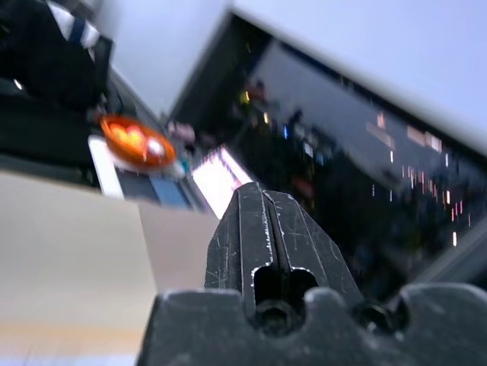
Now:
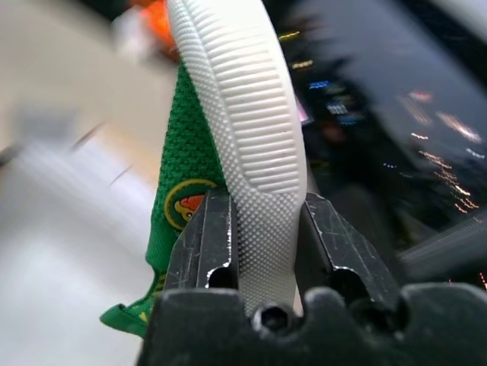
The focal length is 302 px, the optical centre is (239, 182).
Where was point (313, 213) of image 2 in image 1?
on the gripper
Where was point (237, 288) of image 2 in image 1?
on the gripper
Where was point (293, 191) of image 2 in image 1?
moved
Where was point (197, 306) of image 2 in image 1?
on the gripper
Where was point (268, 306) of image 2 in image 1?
on the gripper
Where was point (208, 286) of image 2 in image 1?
on the gripper
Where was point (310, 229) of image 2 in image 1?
on the gripper
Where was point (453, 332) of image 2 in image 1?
on the gripper
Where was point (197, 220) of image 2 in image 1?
on the gripper
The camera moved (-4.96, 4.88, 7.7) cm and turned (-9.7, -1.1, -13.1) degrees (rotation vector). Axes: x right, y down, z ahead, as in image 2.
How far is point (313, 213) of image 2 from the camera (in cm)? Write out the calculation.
In image 1: it moves with the camera, so can't triangulate
Estimated depth ≈ 7.5 cm
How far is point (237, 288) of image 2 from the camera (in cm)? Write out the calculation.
In image 1: it moves with the camera, so can't triangulate
Estimated depth ≈ 6.4 cm
